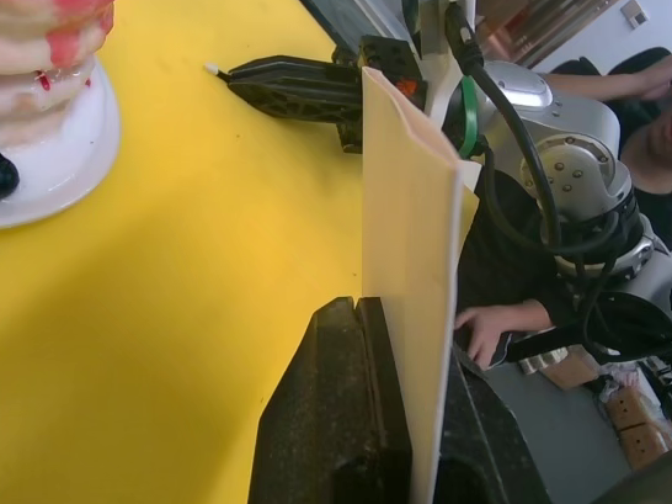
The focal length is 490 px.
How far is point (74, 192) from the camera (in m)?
0.13
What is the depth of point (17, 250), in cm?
13.9
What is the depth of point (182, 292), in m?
0.17
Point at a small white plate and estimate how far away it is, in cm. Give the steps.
Position in the image: (68, 164)
Edge pixels: (15, 147), (67, 206)
Size in pixels = sqrt((67 - 15)^2 + (206 - 147)^2) = 79 px
Actual size: about 2.1 cm
Distance from the camera = focal length * actual size / size in pixels = 490 * 2.1 / 79 = 13.0 cm
